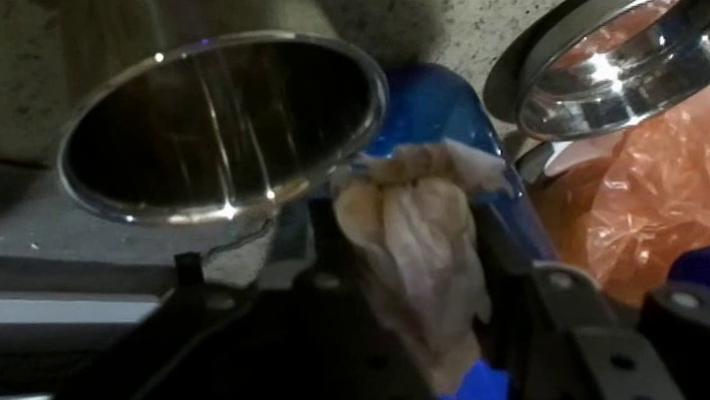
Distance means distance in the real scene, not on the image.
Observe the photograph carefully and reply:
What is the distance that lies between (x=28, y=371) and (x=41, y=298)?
5.7cm

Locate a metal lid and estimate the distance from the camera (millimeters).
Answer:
[628,47], 395 millimeters

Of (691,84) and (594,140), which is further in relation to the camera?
(594,140)

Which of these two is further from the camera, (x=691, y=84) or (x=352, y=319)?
(x=691, y=84)

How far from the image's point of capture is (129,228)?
417mm

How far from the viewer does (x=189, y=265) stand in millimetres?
491

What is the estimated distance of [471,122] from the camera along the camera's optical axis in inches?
14.01

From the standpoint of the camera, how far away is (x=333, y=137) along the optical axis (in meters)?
0.27

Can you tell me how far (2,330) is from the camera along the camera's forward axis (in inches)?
13.68

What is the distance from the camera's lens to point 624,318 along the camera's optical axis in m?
0.13

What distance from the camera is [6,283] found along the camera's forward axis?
1.170ft

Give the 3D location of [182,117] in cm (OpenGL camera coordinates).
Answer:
(-6.7, 3.2, -27.7)

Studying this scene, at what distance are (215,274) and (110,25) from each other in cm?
36.5

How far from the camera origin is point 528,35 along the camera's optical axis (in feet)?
1.22

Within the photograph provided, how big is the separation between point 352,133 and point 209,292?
0.15m

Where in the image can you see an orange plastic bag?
(708, 187)

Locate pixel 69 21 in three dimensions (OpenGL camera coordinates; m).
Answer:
(-0.088, 0.055, -0.214)

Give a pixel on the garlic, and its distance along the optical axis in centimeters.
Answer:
[429, 257], 14.9 centimeters

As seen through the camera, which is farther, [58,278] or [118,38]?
[58,278]

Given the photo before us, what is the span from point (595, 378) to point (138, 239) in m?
0.37
